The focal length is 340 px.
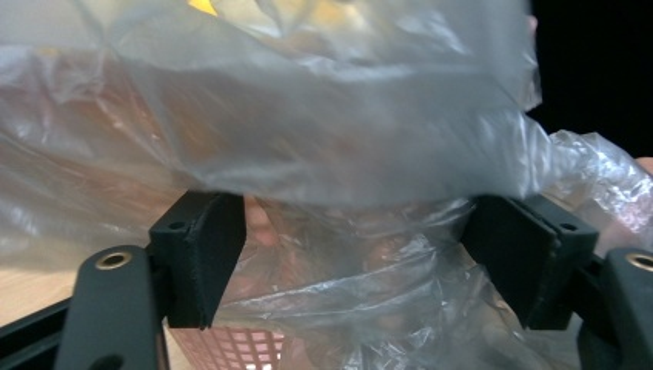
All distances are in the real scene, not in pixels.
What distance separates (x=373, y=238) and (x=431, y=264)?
18 millimetres

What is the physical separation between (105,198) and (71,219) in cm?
1.3

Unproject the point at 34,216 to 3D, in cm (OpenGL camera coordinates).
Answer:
(-9.4, -1.0, -10.7)

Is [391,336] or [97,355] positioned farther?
[391,336]

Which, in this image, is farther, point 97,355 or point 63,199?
point 63,199

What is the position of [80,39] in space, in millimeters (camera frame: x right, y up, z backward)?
(-67, 40, -90)

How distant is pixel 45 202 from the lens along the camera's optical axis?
0.353ft

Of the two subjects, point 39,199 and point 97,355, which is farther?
point 39,199

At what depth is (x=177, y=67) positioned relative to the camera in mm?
87

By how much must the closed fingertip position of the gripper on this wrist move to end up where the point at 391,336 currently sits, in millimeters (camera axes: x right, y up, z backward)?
(9, -42, 15)

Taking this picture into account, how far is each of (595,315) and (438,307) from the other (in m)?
0.039

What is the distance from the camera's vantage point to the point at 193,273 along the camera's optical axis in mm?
73

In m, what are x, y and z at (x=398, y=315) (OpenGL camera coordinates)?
(0.021, -0.037, -0.096)

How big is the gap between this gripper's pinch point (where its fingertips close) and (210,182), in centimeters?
4.6

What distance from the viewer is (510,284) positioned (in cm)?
7.8

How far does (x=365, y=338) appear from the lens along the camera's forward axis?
0.097 metres

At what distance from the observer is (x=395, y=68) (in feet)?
0.292

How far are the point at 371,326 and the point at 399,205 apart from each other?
3.6 centimetres

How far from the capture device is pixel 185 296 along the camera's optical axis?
0.075 meters

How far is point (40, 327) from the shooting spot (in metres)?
0.061

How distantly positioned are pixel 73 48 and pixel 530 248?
0.410 ft

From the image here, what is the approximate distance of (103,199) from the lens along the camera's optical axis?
111 mm
